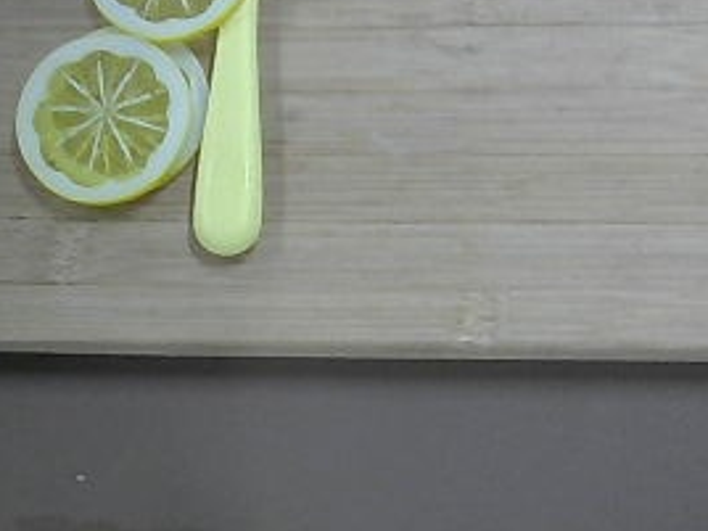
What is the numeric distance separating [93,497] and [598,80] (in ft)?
0.703

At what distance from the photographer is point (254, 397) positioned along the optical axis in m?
0.403

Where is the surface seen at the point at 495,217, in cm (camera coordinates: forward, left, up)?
(40.4, -4.5, 1.5)

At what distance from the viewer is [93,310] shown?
392mm

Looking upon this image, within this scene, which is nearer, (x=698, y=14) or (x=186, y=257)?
(x=186, y=257)

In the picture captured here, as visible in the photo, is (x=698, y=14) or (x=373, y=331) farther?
(x=698, y=14)

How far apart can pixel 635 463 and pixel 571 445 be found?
0.81 inches

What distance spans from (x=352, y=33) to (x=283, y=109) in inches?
1.37

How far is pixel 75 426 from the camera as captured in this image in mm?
399

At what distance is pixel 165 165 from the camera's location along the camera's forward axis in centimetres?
39.7

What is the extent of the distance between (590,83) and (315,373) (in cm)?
13.0

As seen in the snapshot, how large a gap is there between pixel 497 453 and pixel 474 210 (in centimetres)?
7.9

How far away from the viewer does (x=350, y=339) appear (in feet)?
1.290

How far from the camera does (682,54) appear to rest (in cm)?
42.0

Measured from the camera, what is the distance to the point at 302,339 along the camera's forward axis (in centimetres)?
39.3

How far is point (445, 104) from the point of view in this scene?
41.4 centimetres

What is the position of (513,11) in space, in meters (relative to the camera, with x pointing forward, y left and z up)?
(0.423, -0.052, 0.083)

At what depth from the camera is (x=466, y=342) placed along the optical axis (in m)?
0.394

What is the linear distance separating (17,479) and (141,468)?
42 mm

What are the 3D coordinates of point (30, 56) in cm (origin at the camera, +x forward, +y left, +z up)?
(41.5, 11.0, 7.1)
